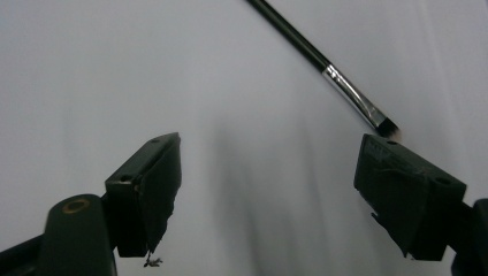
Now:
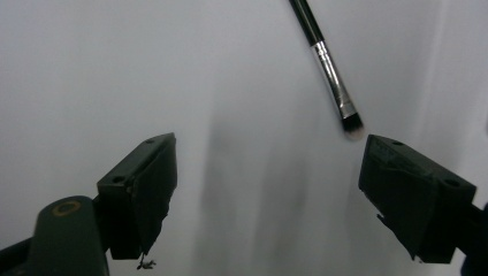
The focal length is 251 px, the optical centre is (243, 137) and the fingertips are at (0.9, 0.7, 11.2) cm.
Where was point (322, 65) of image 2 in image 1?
[338, 85]
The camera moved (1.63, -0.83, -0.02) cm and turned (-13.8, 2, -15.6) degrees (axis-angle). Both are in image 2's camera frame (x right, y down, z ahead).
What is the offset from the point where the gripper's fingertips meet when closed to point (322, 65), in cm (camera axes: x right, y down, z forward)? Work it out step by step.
In image 1: (338, 85)
Lens distortion: small
With the camera's turn undone = (338, 85) rotated by (13.8, -2, 15.6) degrees = (354, 48)
Parallax in x = 354 - 322 = 32 px
Pixels from centre = 354 - 243 = 111 px
Depth = (focal length · move right - pixels from centre · move ahead) / parallax = (251 · 1.63 - 111 · (-0.02)) / 32 = (409.13 - (-2.22)) / 32 = 411.35 / 32 = 12.9 cm
Right of the camera = (x - centre x) · depth / focal length = (322 - 243) · 12.9 / 251 = 4.1 cm
Down from the camera = (y - centre y) · depth / focal length = (65 - 137) · 12.9 / 251 = -3.7 cm
Offset = (right, down, depth) - fingertips = (4.1, -3.7, 12.9) - (0.9, 0.7, 11.2) = (3.2, -4.4, 1.7) cm
Between the fingers? no
